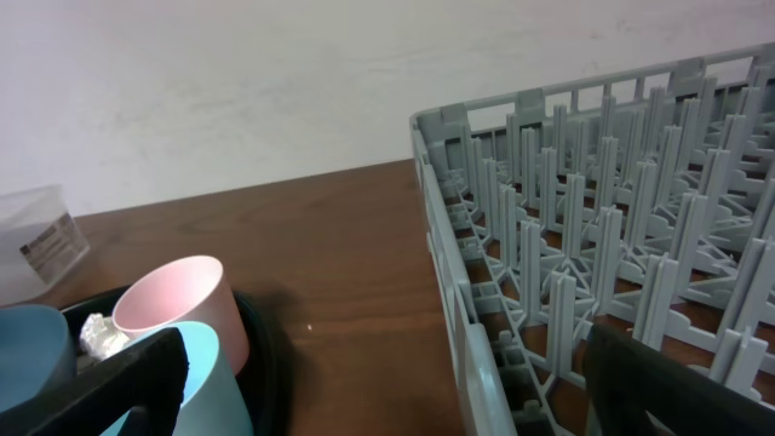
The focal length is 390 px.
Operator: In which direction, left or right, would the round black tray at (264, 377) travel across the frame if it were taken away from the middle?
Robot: Left.
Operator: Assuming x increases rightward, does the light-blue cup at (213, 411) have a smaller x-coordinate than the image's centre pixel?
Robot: Yes.
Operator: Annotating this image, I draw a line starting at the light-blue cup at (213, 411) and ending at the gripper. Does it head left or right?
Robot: Right.
